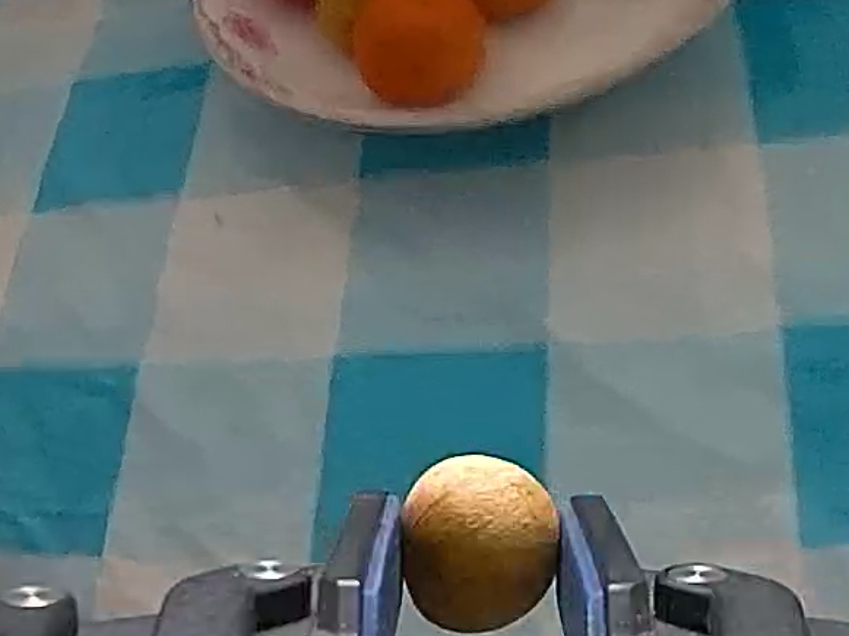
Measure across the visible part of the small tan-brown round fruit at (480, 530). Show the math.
Actual size: about 2.3 cm
Edge pixels: (480, 455), (480, 633)
Size in the image = 633 - 455 = 178 px
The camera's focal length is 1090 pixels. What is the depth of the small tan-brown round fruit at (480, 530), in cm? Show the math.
Distance from the camera = focal length * actual size / size in the image = 1090 * 2.3 / 178 = 14.1 cm
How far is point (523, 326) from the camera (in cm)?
27.5
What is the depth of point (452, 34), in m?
0.294
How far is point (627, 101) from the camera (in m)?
0.308
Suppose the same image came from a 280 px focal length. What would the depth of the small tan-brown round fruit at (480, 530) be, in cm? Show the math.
Distance from the camera = focal length * actual size / size in the image = 280 * 2.3 / 178 = 3.6 cm
